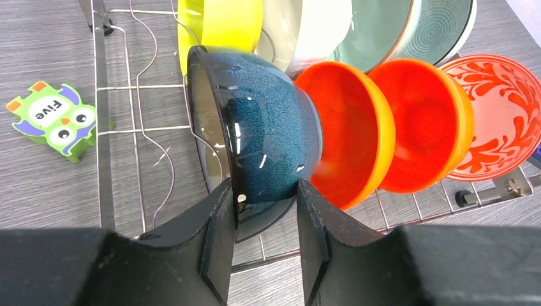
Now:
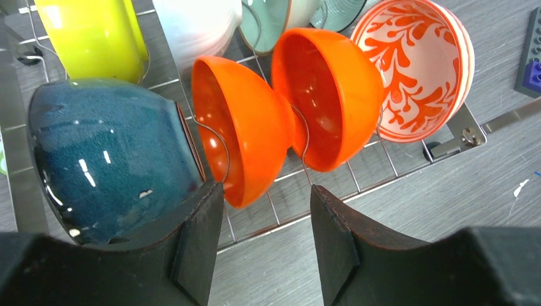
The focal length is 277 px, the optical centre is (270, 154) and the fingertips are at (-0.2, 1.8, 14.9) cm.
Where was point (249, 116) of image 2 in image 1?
[386, 119]
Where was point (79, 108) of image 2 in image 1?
[254, 72]
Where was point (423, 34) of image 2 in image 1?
[486, 92]
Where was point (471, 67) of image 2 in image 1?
out of view
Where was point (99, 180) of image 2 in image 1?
[276, 145]
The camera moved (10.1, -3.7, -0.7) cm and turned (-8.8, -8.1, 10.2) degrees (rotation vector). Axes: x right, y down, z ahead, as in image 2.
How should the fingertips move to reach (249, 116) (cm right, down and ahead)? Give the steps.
Same point in image 1: (386, 119)
Lens distortion: small
Without the rotation = (386, 119) rotated by (8.8, 8.1, -10.2) degrees = (428, 44)
Shift in x = 428 - 249 = 179 px
Pixels from centre = 428 - 270 = 158 px
Depth = (focal length * move right - pixels from centre * move ahead) / shift = (277 * 10.1 - 158 * (-0.7)) / 179 = (2797.7 - (-110.6)) / 179 = 2908.3 / 179 = 16.2 cm
Right of the camera = (x - centre x) * depth / focal length = (249 - 270) * 16.2 / 277 = -1.2 cm
Down from the camera = (y - centre y) * depth / focal length = (116 - 154) * 16.2 / 277 = -2.2 cm
Offset = (right, down, depth) - fingertips = (-1.2, -2.2, 16.2) - (-0.2, 1.8, 14.9) = (-1.0, -4.0, 1.3) cm
Would closing now pinch that exact spot? no
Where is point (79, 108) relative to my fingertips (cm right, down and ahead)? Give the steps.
Same point in image 1: (254, 72)
Lens distortion: small
Without the rotation = (254, 72) rotated by (8.8, 8.1, -10.2) degrees = (274, 24)
Shift in x = 274 - 79 = 195 px
Pixels from centre = 274 - 270 = 4 px
Depth = (focal length * move right - pixels from centre * move ahead) / shift = (277 * 10.1 - 4 * (-0.7)) / 195 = (2797.7 - (-2.8)) / 195 = 2800.5 / 195 = 14.4 cm
Right of the camera ≈ -10.1 cm
Down from the camera ≈ -2.4 cm
Offset = (right, down, depth) - fingertips = (-10.1, -2.4, 14.4) - (-0.2, 1.8, 14.9) = (-9.9, -4.2, -0.5) cm
Would closing now pinch that exact spot? no
